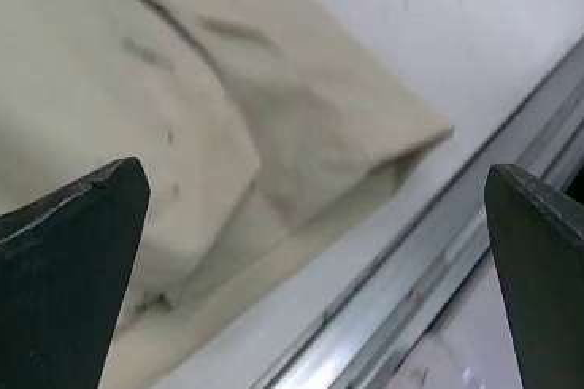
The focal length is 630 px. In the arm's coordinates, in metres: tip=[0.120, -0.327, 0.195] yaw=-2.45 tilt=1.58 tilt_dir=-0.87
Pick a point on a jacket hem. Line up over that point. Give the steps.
Jacket hem: pixel (300, 148)
Going straight down, the gripper lands at: (178, 379)
Error right in the picture ≈ 0.040 m
Error up in the picture ≈ 0.115 m
Picture right, in the arm's axes = (cos(yaw), sin(yaw)) = (cos(-2.45), sin(-2.45)) = (-0.770, -0.638)
Picture up, in the arm's axes = (-sin(yaw), cos(yaw)) = (0.638, -0.770)
Move = error right × picture right + error up × picture up = 0.040 × (-0.770, -0.638) + 0.115 × (0.638, -0.770) = (0.043, -0.114) m
New position = tip + move = (0.120, -0.327) + (0.043, -0.114) = (0.163, -0.441) m
Distance to move = √(0.043² + (-0.114)²) = 0.122 m
Lined up already (within 0.02 m)? 0.122 ≥ 0.02, so no
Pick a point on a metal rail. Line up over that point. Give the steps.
Metal rail: pixel (395, 315)
Going straight down, the gripper lands at: (178, 379)
Error right in the picture ≈ 0.108 m
Error up in the picture ≈ 0.044 m
Picture right, in the arm's axes = (cos(yaw), sin(yaw)) = (cos(-2.45), sin(-2.45)) = (-0.770, -0.638)
Picture up, in the arm's axes = (-sin(yaw), cos(yaw)) = (0.638, -0.770)
Move = error right × picture right + error up × picture up = 0.108 × (-0.770, -0.638) + 0.044 × (0.638, -0.770) = (-0.055, -0.103) m
New position = tip + move = (0.120, -0.327) + (-0.055, -0.103) = (0.065, -0.430) m
Distance to move = √((-0.055)² + (-0.103)²) = 0.117 m
Lined up already (within 0.02 m)? 0.117 ≥ 0.02, so no
